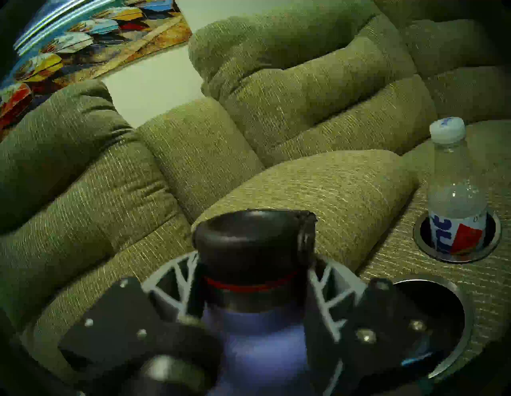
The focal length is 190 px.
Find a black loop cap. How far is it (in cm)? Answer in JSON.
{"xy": [252, 246], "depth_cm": 7.9}
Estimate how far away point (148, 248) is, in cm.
39.1
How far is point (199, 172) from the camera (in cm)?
55.7
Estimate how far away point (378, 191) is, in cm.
23.4
